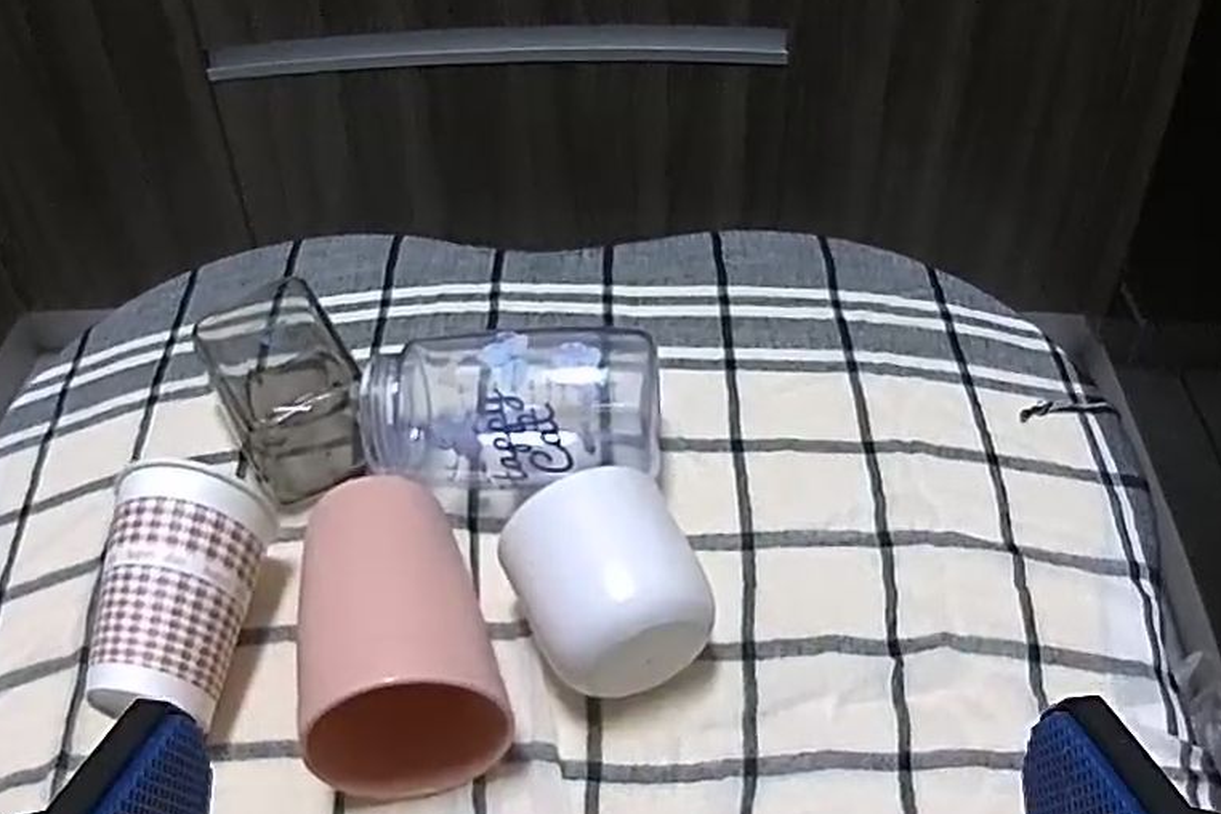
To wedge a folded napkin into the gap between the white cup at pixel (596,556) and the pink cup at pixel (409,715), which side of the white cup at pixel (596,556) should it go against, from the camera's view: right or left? left
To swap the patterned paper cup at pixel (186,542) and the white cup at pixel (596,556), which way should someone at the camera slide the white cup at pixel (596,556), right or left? left
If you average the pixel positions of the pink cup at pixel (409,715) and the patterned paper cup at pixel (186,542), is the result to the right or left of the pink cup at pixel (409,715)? left
